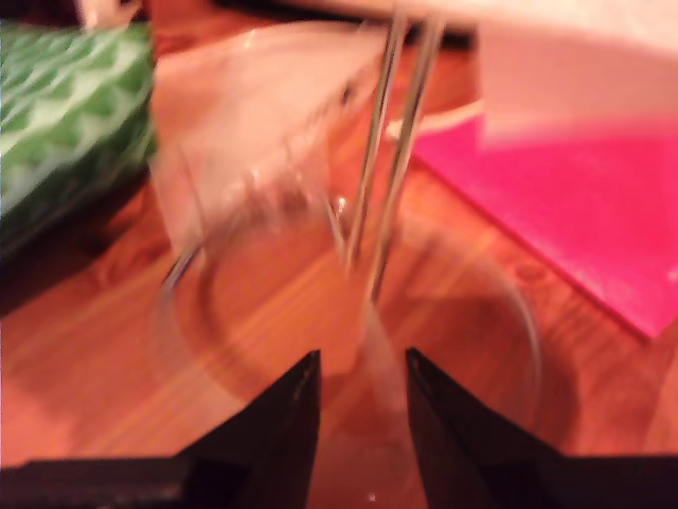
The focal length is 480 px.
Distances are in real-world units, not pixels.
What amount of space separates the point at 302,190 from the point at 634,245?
0.17 meters

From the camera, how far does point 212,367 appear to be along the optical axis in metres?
0.17

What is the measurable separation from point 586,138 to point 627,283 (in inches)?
4.80

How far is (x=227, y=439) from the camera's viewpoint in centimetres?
8.6

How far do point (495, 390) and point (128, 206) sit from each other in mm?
175

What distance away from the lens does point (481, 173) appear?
0.874 ft

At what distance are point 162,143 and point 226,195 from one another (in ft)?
0.17

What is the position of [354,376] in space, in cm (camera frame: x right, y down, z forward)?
(0.3, 4.2, 17.4)

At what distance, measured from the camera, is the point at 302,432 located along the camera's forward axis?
0.11 metres

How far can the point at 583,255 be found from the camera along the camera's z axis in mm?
232

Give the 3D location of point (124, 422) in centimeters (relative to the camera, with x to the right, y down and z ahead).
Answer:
(-7.1, 5.2, 15.4)

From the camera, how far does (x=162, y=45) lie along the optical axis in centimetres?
32.2

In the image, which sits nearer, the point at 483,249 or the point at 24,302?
the point at 24,302

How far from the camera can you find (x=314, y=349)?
180 millimetres

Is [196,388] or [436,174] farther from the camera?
[436,174]

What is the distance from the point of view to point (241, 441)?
0.280ft

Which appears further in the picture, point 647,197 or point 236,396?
point 647,197
